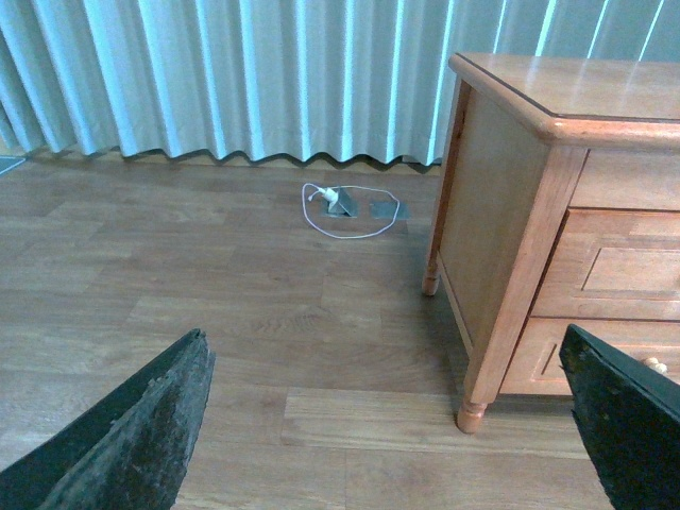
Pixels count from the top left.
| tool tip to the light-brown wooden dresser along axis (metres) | 0.331 |
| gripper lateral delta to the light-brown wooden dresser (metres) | 0.222 to the right |
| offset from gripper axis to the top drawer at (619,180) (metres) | 0.274 to the right, then 0.071 down |
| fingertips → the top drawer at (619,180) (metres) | 0.434 |
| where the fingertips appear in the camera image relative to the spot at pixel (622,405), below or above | above |
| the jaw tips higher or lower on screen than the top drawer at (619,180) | lower |
